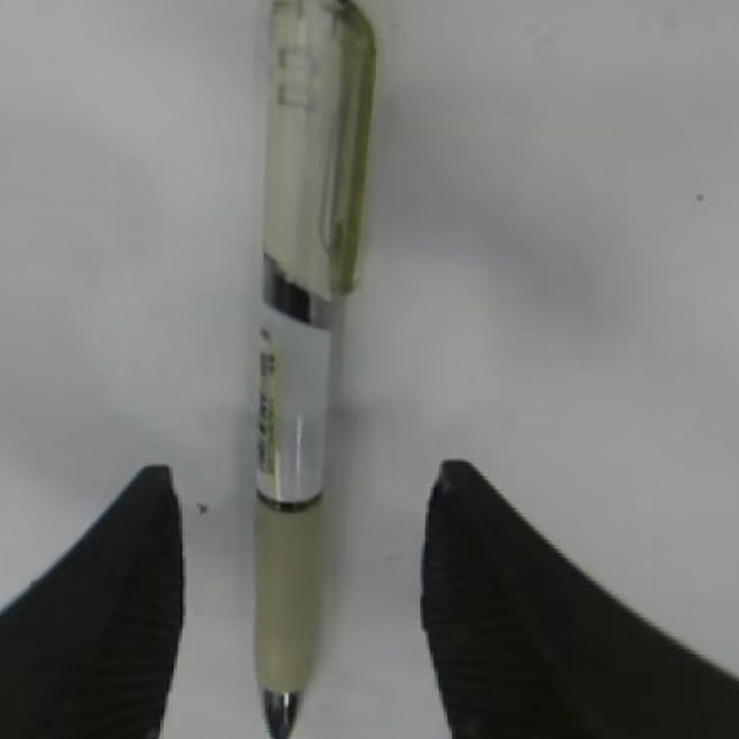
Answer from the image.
> How far in the gripper's pointing direction does the olive pen near 302,380 lie beyond the fingertips?
~1.7 centimetres
> Which horizontal and vertical shift centers the end effector on the olive pen near 302,380?
right by 0.1 centimetres, up by 0.8 centimetres
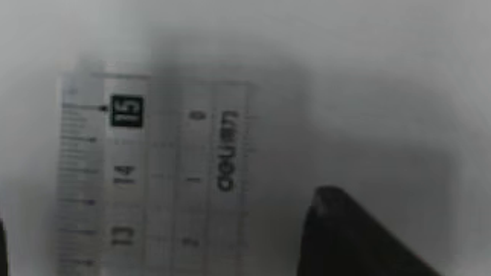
> Which horizontal and vertical shift centers the end effector on the ruler near 154,221?
right by 0.1 centimetres, down by 0.3 centimetres
